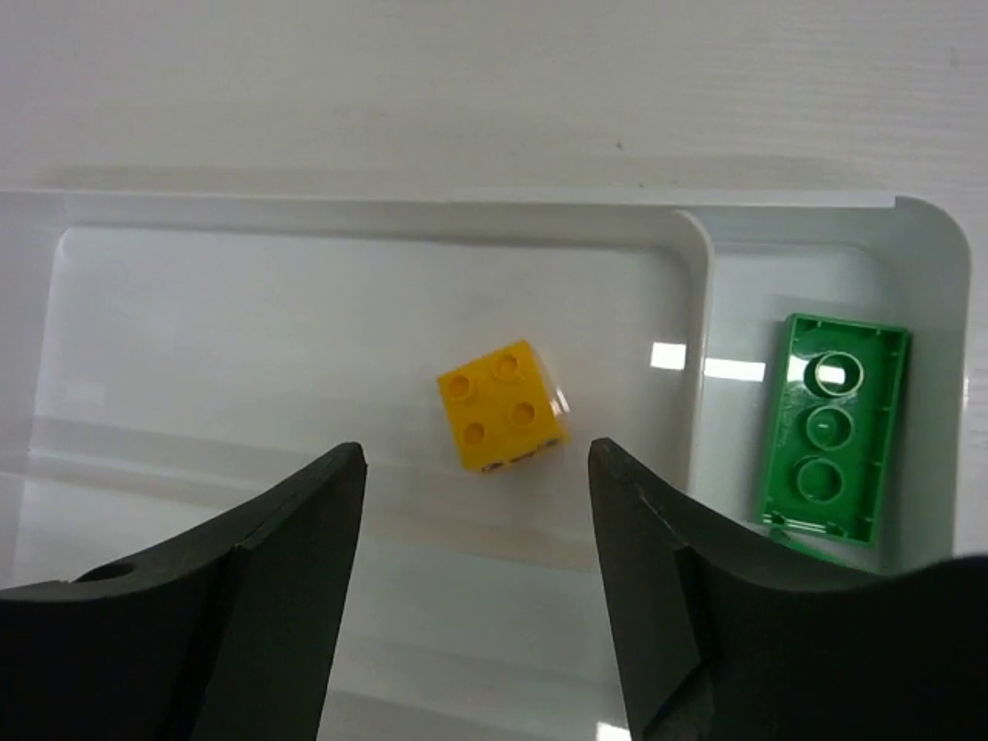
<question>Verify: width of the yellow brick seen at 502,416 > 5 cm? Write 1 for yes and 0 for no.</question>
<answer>0</answer>
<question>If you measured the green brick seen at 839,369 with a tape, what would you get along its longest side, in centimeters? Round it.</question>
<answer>6 cm.</answer>
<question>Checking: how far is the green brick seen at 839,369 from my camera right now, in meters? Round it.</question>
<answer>0.18 m.</answer>
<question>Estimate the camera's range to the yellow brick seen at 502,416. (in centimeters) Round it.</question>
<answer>19 cm.</answer>
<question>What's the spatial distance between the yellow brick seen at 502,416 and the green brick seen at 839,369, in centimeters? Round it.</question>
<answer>10 cm.</answer>
